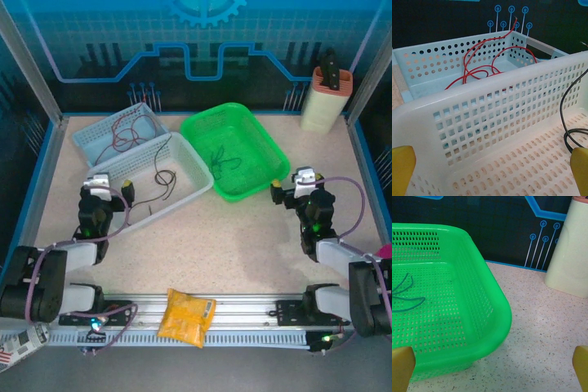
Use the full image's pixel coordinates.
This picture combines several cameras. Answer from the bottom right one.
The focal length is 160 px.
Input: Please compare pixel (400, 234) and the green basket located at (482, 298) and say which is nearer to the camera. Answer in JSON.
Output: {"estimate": "green basket located at (482, 298)"}
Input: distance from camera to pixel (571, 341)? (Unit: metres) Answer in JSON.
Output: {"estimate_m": 0.284}
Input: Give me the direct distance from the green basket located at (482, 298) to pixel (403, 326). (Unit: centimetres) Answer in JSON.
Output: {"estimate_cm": 14.4}
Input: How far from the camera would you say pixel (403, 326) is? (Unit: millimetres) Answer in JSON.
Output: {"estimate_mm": 265}
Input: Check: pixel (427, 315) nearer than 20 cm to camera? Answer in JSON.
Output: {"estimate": false}
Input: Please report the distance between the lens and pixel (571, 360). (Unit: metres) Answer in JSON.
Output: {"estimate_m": 0.255}
